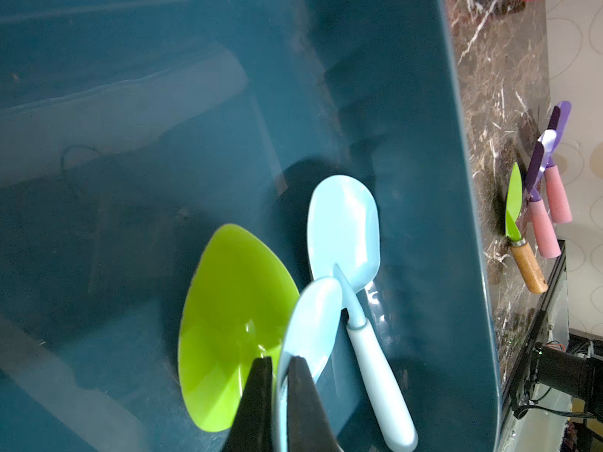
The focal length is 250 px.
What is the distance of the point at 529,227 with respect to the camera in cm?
48.6

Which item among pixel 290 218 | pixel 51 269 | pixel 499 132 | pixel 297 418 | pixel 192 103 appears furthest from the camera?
pixel 499 132

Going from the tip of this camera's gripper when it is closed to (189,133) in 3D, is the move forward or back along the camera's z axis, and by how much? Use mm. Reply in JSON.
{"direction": "forward", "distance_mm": 18}

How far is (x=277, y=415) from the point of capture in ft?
0.24

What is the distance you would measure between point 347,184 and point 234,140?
2.81 inches

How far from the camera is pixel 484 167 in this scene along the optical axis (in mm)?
347

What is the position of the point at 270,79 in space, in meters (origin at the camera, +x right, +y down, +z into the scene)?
(-0.018, -0.075, 0.136)

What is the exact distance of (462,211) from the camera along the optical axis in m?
0.15

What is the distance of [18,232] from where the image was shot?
0.264 ft

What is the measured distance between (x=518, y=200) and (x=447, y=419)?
33.4cm

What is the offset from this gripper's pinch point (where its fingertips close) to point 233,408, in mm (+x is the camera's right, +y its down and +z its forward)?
(-24, 30, 22)

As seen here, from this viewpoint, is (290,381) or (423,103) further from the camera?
(423,103)

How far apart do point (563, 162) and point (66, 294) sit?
0.85 metres

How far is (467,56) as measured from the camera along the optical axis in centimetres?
30.1

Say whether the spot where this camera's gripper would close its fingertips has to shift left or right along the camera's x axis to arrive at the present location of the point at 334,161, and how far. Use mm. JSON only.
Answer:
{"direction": "right", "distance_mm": 30}

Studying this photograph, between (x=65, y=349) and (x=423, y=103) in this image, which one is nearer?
(x=65, y=349)

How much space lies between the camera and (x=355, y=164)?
169 mm

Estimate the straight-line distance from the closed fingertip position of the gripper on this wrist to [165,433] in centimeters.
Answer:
7.4

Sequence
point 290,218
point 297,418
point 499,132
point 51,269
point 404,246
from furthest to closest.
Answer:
1. point 499,132
2. point 404,246
3. point 290,218
4. point 51,269
5. point 297,418

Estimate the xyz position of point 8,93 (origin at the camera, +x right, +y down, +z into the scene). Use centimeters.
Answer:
(-9.9, -4.2, 7.6)

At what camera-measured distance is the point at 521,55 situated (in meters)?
0.41

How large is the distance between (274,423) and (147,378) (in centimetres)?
7.4

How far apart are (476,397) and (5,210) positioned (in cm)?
28.2

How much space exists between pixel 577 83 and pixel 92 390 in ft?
2.69

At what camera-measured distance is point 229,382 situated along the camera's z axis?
0.11 meters

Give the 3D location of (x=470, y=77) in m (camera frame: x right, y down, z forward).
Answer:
(0.192, -0.160, 0.309)

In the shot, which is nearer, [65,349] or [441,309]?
[65,349]
